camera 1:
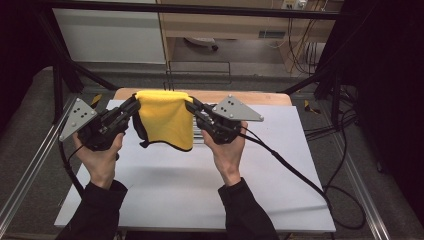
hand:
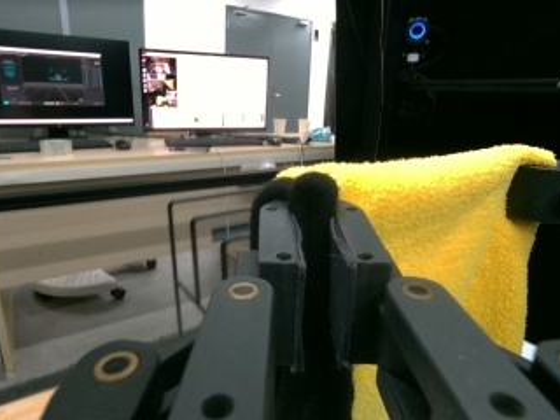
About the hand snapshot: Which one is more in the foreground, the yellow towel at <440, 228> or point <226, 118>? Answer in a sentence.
Between the yellow towel at <440, 228> and point <226, 118>, the one that comes first in depth is the yellow towel at <440, 228>.
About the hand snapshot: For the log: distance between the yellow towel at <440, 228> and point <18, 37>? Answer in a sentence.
Point <18, 37> lies at a distance from the yellow towel at <440, 228> of about 6 feet.
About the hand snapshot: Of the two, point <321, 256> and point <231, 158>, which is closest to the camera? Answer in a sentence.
Comparing point <321, 256> with point <231, 158>, the nearer to the camera is point <321, 256>.
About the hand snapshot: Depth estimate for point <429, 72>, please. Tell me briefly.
The distance between the lens and point <429, 72> is 5 feet.
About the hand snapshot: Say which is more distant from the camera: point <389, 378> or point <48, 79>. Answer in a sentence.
When point <389, 378> and point <48, 79> are compared by camera distance, the farther is point <48, 79>.
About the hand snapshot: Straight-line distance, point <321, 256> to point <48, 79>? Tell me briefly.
Point <321, 256> and point <48, 79> sit about 6 feet from each other.
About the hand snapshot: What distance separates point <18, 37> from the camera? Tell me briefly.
Point <18, 37> appears at a camera distance of 5 feet.
